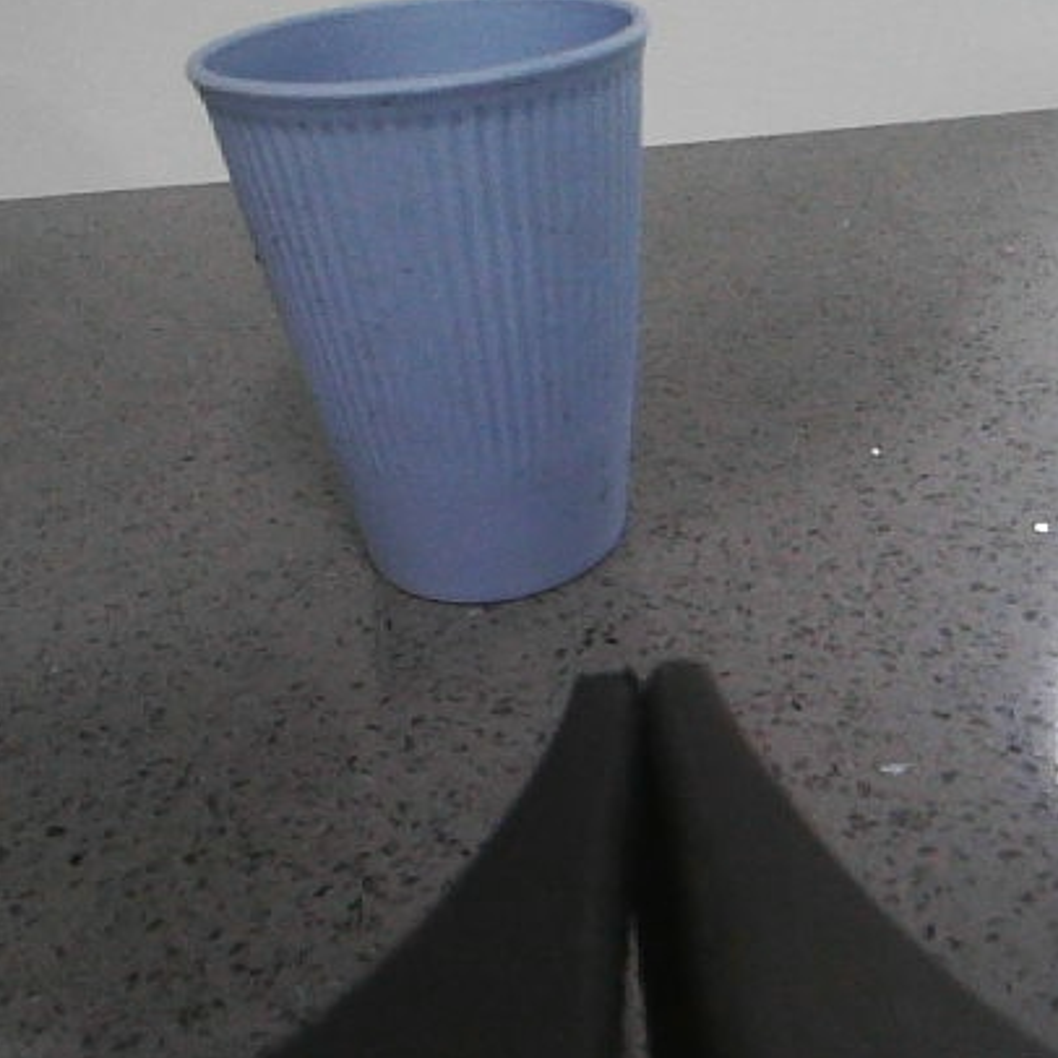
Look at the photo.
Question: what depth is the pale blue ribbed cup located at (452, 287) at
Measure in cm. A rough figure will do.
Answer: 22 centimetres

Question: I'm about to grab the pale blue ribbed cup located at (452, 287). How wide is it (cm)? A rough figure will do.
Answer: 7 centimetres

